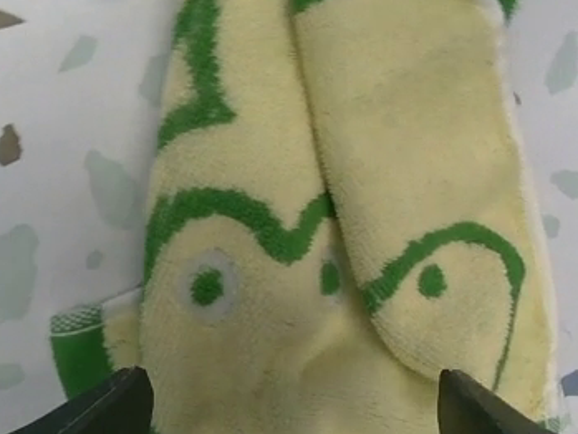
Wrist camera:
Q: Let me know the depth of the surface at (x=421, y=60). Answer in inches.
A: 6.9
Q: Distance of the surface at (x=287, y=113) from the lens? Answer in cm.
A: 17.4
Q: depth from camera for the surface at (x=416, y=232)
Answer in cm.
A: 18.6
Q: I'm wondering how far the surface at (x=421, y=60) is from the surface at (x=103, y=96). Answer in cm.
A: 8.4
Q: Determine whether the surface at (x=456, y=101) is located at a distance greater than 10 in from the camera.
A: no
